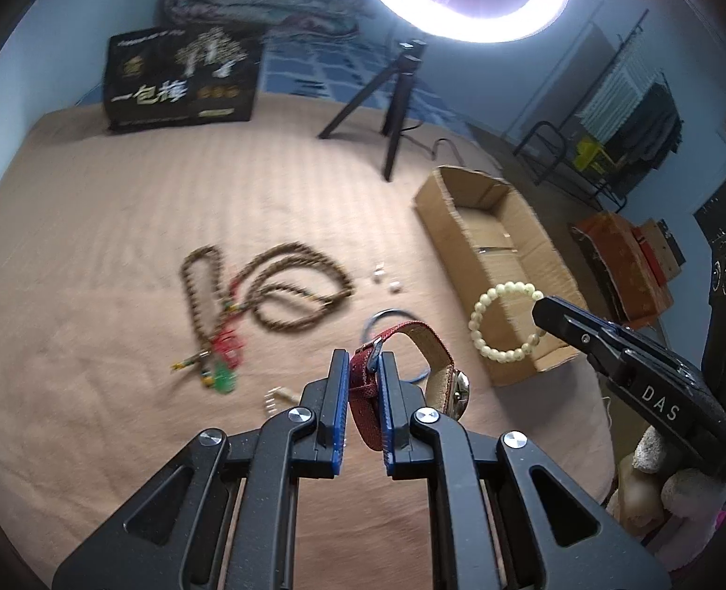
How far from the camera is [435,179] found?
306 mm

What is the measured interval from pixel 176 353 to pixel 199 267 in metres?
0.079

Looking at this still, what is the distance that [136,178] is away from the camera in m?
0.235

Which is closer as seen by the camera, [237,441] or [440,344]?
[237,441]

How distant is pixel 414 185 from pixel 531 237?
0.621 feet

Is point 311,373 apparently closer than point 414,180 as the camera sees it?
Yes

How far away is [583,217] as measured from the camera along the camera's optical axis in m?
1.676

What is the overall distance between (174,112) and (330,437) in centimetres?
43.1

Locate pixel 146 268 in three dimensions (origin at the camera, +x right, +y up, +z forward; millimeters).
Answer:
(-191, 22, 202)

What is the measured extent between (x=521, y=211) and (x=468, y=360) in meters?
0.250

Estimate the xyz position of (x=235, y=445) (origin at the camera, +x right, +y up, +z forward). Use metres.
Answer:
(-0.036, -0.043, 0.068)

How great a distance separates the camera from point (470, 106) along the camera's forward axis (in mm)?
1539

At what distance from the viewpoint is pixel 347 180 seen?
1.132 feet

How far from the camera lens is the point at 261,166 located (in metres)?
0.306

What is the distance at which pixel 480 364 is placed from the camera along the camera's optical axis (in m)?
0.276

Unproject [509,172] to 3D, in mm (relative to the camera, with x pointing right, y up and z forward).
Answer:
(866, 716, 1439)

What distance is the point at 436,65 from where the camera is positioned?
1.260 meters

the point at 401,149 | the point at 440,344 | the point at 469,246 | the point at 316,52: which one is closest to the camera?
the point at 440,344

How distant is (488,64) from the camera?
123.5cm

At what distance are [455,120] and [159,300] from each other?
0.806 metres

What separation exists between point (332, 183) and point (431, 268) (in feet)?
0.509

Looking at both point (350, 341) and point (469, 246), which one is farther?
point (469, 246)

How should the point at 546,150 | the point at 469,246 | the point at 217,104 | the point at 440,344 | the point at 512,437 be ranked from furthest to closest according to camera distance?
the point at 546,150
the point at 217,104
the point at 469,246
the point at 440,344
the point at 512,437
